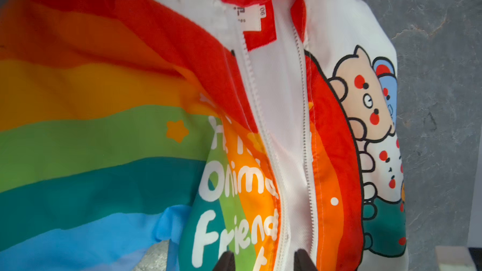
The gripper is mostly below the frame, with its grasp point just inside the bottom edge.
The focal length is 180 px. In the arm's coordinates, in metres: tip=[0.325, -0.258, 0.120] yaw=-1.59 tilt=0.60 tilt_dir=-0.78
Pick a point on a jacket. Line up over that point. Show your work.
Jacket: pixel (197, 123)
Spot straight below the gripper: (231, 227)
Error right in the picture: about -0.021 m
Error up in the picture: about 0.075 m
Picture right, in the arm's axes = (cos(yaw), sin(yaw)) = (cos(-1.59), sin(-1.59)) = (-0.019, -1.000)
Picture up, in the arm's axes = (-sin(yaw), cos(yaw)) = (1.000, -0.019)
Move = error right * picture right + error up * picture up = -0.021 * (-0.019, -1.000) + 0.075 * (1.000, -0.019) = (0.075, 0.020) m
Goal = tip + move = (0.325, -0.258) + (0.075, 0.020) = (0.400, -0.238) m
Length of the move = sqrt(0.075^2 + 0.020^2) = 0.078 m
Lined up before the move (within 0.02 m)? 0.078 >= 0.02, so no
